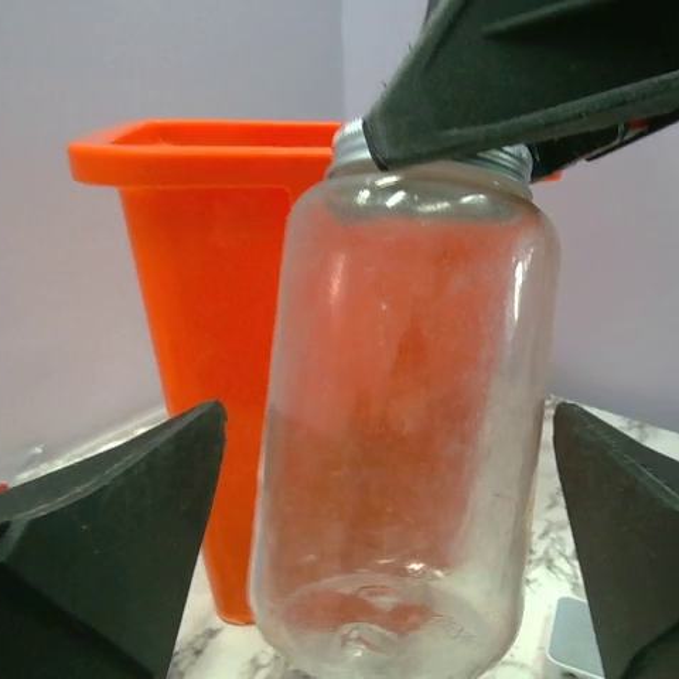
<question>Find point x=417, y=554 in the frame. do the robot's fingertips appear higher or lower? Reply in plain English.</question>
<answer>In the frame, the robot's fingertips appear higher than point x=417, y=554.</answer>
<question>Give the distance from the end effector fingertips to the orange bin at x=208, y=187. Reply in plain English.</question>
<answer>It measures 0.206 meters.</answer>
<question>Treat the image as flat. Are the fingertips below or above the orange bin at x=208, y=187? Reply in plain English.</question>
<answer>In the image, the fingertips are below the orange bin at x=208, y=187.</answer>
